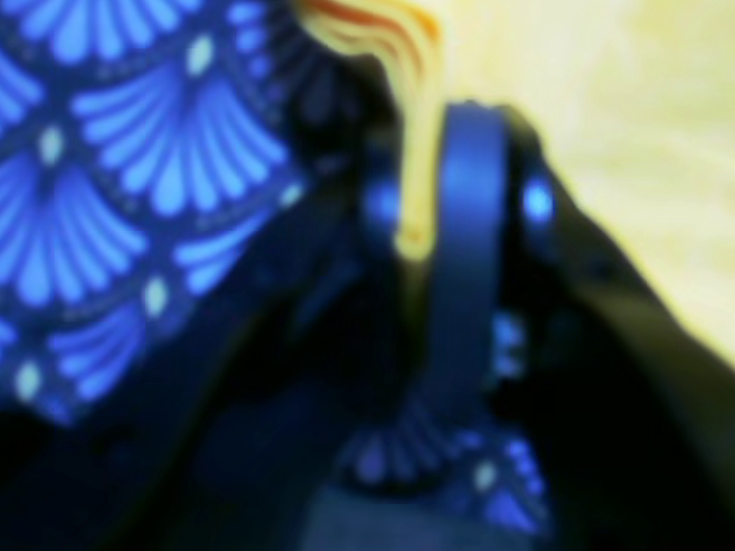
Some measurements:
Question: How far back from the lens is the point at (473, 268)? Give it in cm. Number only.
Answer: 9.7

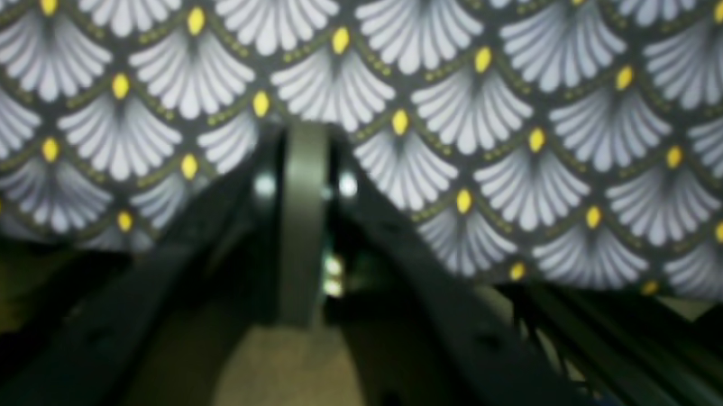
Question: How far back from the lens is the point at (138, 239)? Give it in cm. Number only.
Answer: 13.8

